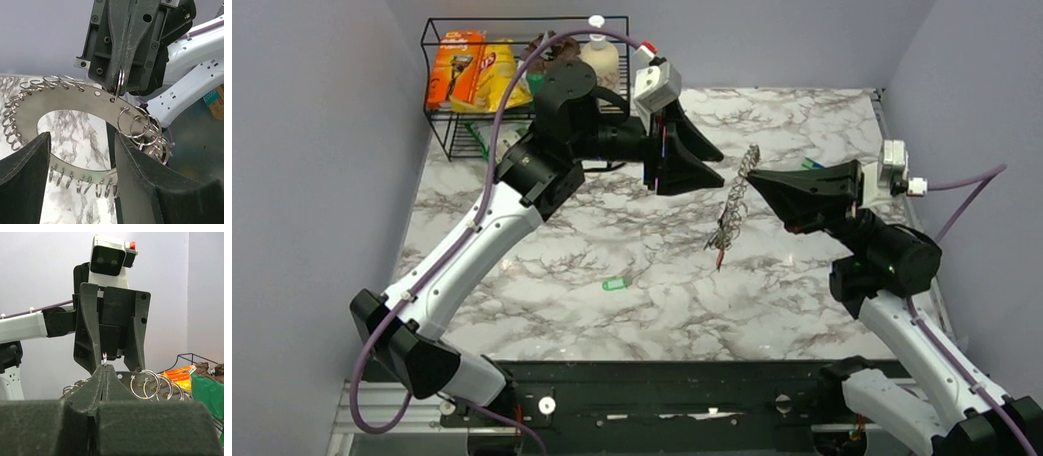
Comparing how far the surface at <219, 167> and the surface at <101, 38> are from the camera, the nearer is the surface at <101, 38>.
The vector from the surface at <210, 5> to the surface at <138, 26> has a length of 60.9 cm.
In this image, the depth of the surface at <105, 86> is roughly 16.8 cm.
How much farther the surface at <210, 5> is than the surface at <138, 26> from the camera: 49.5 cm.
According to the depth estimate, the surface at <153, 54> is 22.9 cm from the camera.
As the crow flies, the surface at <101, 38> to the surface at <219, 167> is 60.8 cm.
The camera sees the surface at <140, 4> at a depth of 19.8 cm.
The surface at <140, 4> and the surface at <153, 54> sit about 5.0 cm from each other.
